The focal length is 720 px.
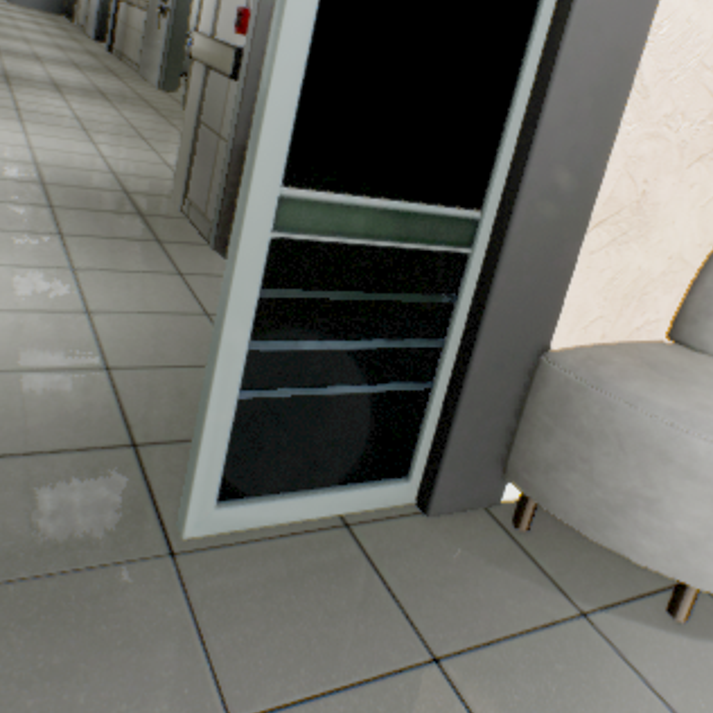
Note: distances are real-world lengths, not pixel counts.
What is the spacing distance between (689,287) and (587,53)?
989mm

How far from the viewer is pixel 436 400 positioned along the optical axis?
7.32ft

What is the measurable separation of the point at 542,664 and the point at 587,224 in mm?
1181

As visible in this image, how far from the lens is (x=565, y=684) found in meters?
1.85

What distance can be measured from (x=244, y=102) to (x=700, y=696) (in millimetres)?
3331

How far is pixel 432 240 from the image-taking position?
1.97 metres

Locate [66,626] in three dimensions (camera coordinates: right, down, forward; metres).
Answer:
(-0.61, 0.56, 1.74)

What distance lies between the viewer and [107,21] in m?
14.6

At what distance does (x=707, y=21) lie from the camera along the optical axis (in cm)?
195

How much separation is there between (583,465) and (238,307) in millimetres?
1073

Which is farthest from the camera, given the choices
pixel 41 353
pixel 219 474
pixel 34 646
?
pixel 41 353

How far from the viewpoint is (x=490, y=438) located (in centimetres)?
231

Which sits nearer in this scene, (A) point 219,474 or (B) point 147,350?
(A) point 219,474

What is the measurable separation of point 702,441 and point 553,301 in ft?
1.87

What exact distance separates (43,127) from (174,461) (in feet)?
16.2

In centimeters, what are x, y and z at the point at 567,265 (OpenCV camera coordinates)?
(64, -28, 211)

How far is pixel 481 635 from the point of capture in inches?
76.5

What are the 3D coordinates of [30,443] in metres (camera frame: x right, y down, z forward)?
(-0.94, 0.23, 2.28)

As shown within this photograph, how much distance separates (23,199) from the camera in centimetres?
431

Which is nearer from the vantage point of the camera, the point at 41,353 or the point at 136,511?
the point at 136,511

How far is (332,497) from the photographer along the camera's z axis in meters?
2.22

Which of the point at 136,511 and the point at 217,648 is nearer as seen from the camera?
the point at 217,648

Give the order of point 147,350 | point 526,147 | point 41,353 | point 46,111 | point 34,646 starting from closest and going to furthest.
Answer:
point 34,646 < point 526,147 < point 41,353 < point 147,350 < point 46,111
